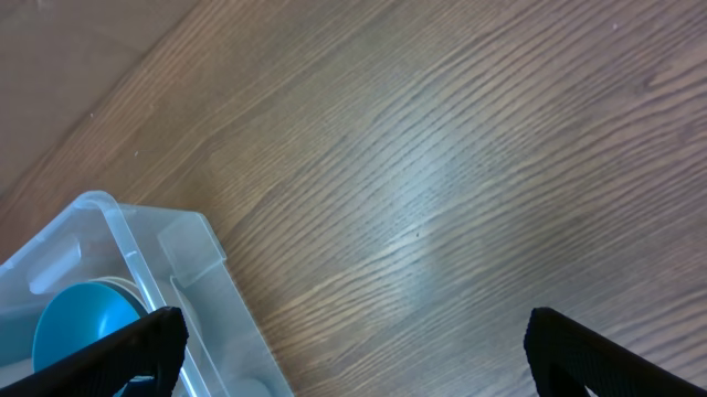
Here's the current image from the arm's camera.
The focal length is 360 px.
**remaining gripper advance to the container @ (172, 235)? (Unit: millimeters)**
That'd be 304 mm.

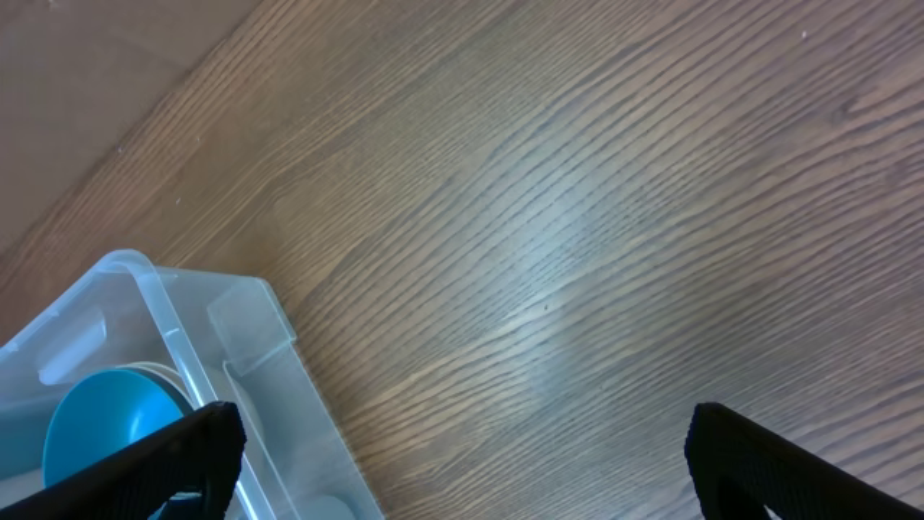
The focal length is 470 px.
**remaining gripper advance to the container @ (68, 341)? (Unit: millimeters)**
That'd be 234 mm.

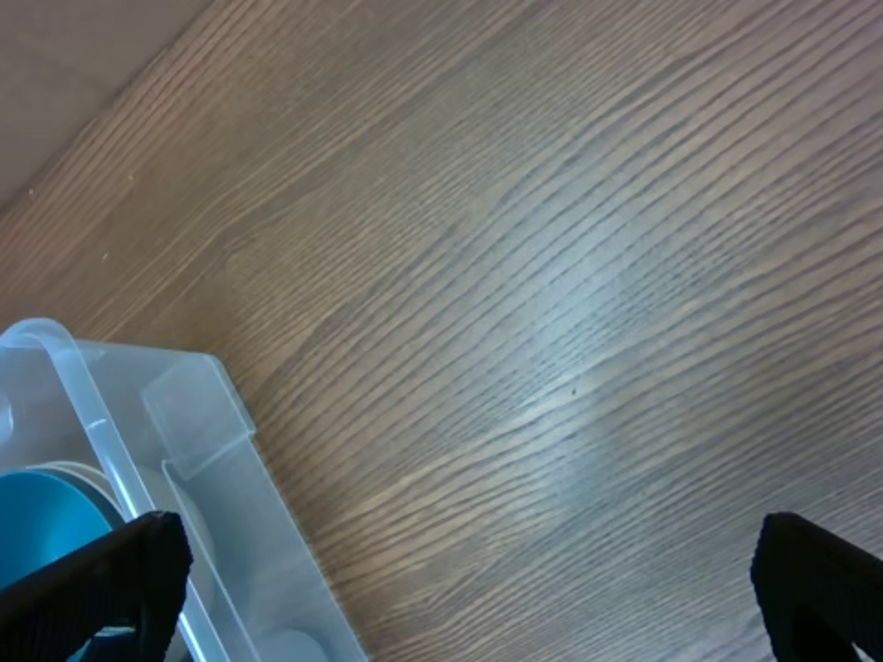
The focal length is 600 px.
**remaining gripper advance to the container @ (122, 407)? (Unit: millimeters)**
That'd be 210 mm.

